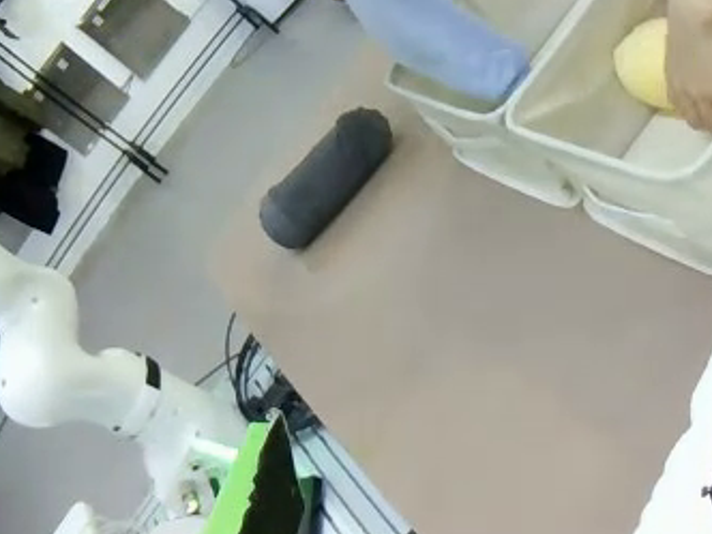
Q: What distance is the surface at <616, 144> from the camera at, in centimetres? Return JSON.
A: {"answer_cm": 69.3}
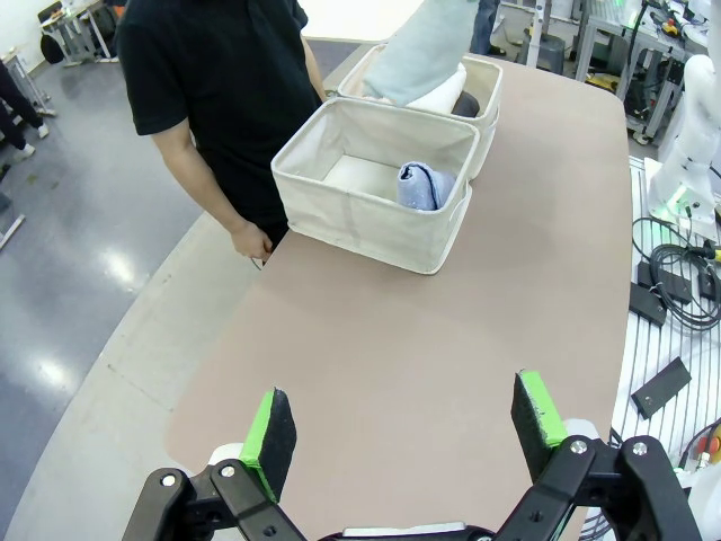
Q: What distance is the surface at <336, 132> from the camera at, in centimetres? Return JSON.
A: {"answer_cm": 74.1}
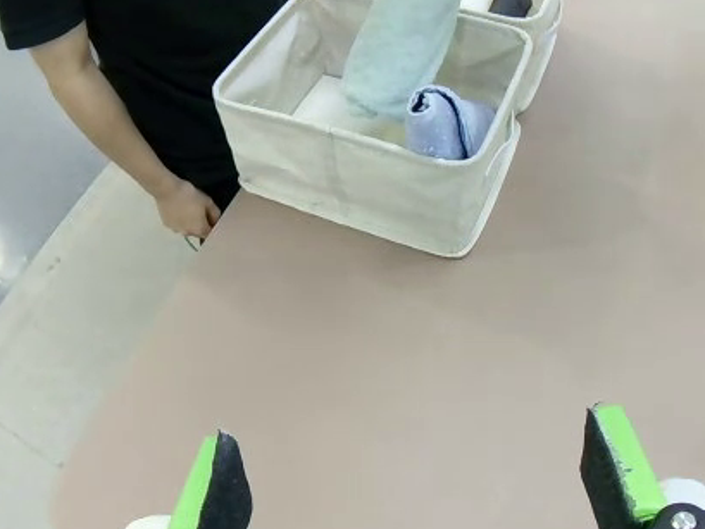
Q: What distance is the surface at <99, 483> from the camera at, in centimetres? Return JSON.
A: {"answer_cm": 53.2}
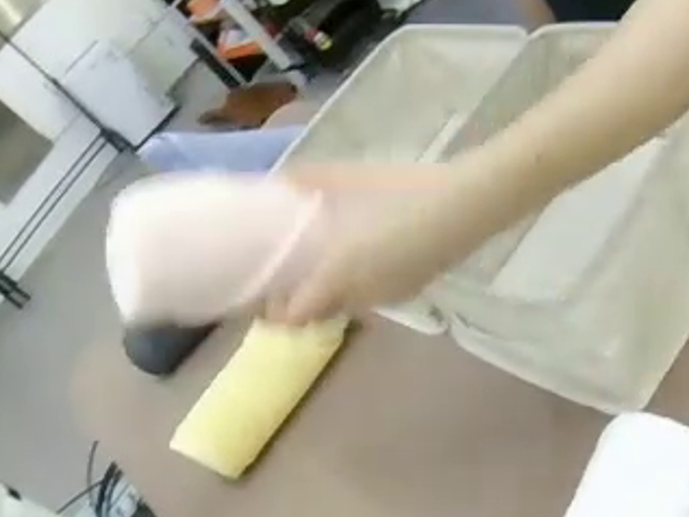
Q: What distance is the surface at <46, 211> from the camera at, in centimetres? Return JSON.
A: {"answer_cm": 430.9}
